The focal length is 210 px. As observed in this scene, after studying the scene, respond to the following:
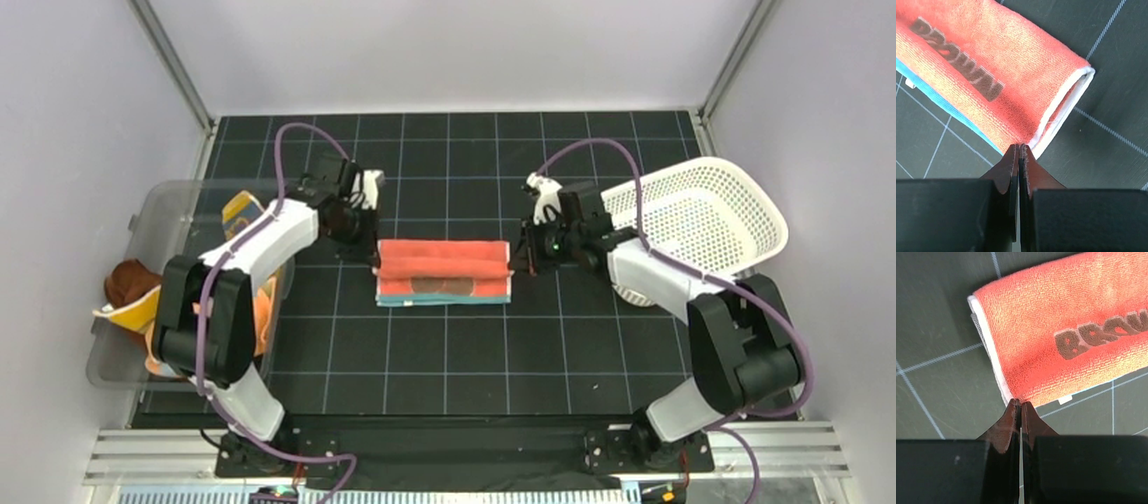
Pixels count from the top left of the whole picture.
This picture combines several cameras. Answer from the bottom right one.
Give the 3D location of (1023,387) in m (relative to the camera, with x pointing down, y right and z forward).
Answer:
(0.007, 0.001, 0.151)

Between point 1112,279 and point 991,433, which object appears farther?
point 1112,279

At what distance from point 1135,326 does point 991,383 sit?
5.73 inches

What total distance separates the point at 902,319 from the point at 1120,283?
18.8 centimetres

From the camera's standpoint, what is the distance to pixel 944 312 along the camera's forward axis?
0.167m

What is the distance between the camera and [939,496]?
0.029 metres

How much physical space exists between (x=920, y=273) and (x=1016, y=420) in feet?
0.426

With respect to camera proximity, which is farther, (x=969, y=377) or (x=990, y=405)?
(x=990, y=405)

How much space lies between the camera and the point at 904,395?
7.36 inches

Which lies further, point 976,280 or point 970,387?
point 970,387

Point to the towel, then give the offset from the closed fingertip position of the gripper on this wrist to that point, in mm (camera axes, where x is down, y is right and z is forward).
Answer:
(1083, 330), offset (-60, 54, 29)

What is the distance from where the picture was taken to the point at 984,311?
15.2 cm

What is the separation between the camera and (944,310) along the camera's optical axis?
166mm

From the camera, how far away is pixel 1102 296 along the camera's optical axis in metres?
0.182

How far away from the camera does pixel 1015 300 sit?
15.8 centimetres

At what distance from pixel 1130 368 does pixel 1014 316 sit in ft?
0.329

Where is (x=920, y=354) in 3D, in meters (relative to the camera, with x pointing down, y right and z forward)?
(-0.020, -0.087, 0.175)

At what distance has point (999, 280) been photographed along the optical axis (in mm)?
158
